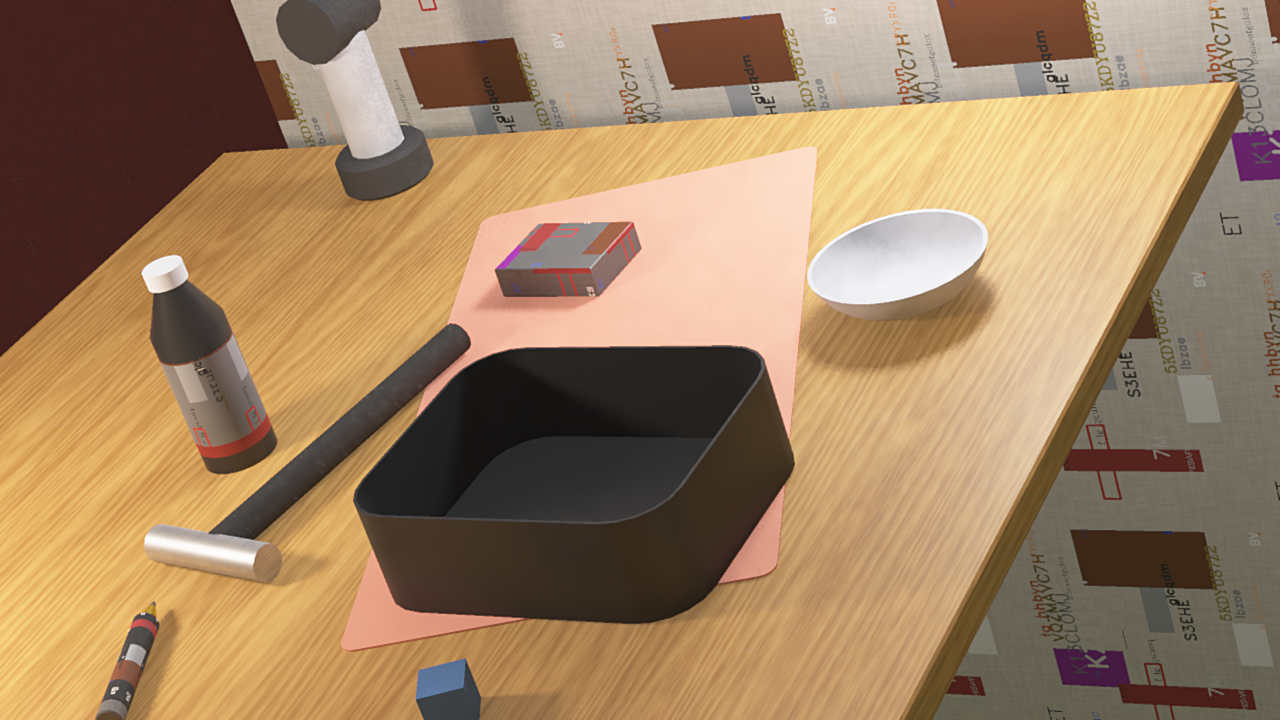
camera depth of the marker at <129, 666>: 6 feet
the spot at pixel <722, 516> camera range: 5 feet
distance between the box at <568, 259> and the bottle at <206, 371>: 1 foot
